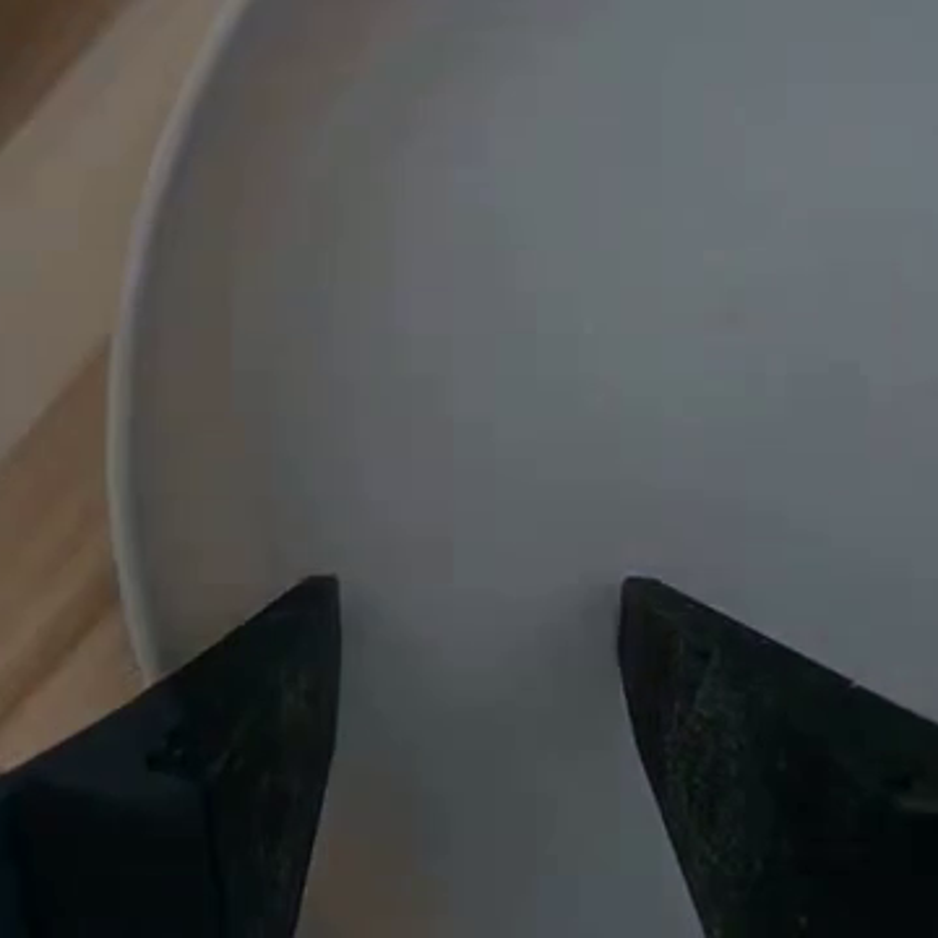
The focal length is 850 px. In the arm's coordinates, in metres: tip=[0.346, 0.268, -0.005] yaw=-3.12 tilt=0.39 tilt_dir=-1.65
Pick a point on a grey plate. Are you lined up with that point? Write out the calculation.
Grey plate: pixel (754, 287)
Where the gripper would land: (495, 623)
Offset right in the image ~ 0.031 m
Offset up in the image ~ 0.042 m
Image right, in the arm's axes = (cos(yaw), sin(yaw)) = (cos(-3.12), sin(-3.12)) = (-1.000, -0.022)
Image up, in the arm's axes = (-sin(yaw), cos(yaw)) = (0.022, -1.000)
Move = offset right * image right + offset up * image up = 0.031 * (-1.000, -0.022) + 0.042 * (0.022, -1.000) = (-0.030, -0.043) m
New position = tip + move = (0.346, 0.268) + (-0.030, -0.043) = (0.316, 0.225) m
Distance to move = sqrt((-0.030)**2 + (-0.043)**2) = 0.052 m
Lined up (within 0.02 m)? 0.052 >= 0.02, so no
